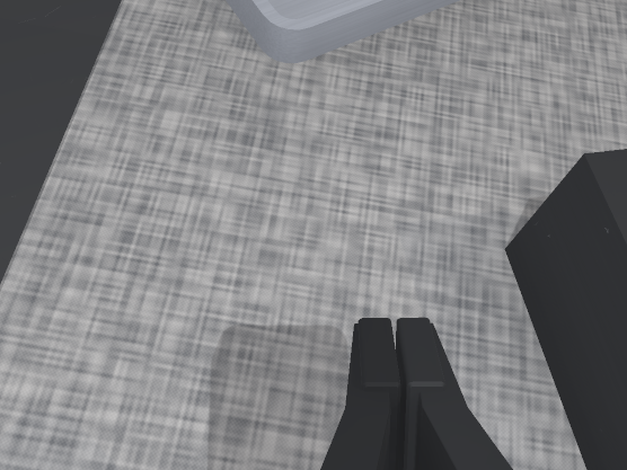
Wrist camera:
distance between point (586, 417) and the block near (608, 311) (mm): 43
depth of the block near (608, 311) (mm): 202
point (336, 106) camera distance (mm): 290
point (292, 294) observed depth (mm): 245
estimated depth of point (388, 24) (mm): 313
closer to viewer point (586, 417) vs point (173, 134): point (586, 417)
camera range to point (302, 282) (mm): 248
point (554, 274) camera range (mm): 230
